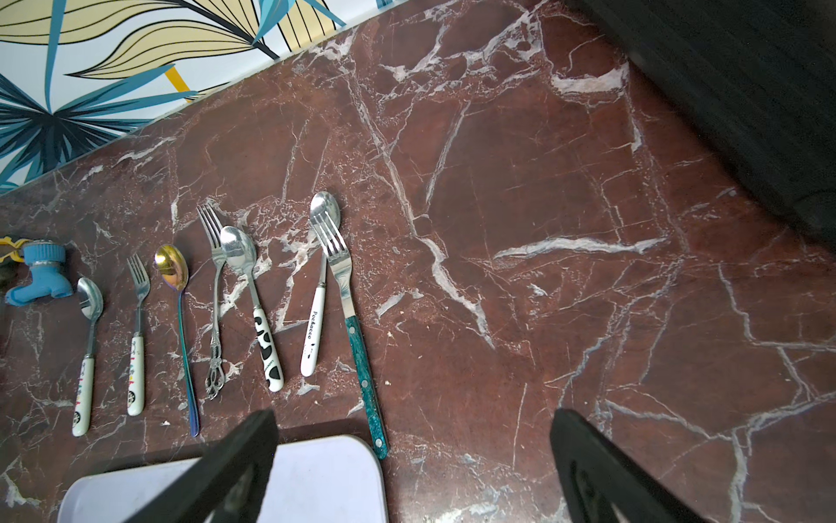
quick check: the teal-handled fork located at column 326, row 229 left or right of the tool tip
Left.
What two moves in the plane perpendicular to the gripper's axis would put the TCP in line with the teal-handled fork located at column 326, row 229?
9.0 cm to the left; 2.4 cm down.
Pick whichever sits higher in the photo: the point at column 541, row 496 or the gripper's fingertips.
The gripper's fingertips.
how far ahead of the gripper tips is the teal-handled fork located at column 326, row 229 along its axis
22.0 cm.
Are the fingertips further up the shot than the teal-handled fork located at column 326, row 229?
No.
